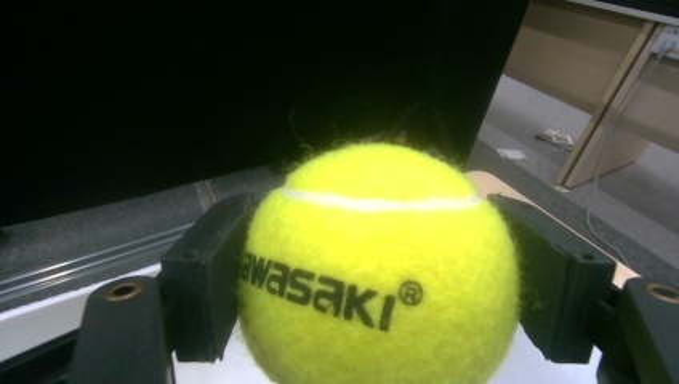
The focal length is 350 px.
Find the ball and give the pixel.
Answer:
(377, 264)

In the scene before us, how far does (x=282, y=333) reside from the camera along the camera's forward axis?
7.0 centimetres

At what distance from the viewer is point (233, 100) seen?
108.9 cm

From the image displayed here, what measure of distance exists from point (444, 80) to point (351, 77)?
34.4 cm

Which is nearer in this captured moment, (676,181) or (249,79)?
(249,79)

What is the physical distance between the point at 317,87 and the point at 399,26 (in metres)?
0.340

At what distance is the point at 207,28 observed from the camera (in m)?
0.928

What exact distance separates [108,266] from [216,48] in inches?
28.99

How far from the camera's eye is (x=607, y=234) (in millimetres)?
1353

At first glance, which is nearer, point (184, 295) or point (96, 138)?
point (184, 295)

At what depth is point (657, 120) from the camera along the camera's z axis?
1.231 m

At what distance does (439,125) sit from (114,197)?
3.876ft

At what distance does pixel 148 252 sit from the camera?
1114mm

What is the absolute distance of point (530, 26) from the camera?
149.6 cm

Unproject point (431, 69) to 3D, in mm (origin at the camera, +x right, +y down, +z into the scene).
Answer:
(343, -454, 1288)

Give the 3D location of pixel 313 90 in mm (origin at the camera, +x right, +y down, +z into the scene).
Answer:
(-89, -348, 1193)

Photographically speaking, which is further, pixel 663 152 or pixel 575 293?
pixel 663 152

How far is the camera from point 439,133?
4.563 feet
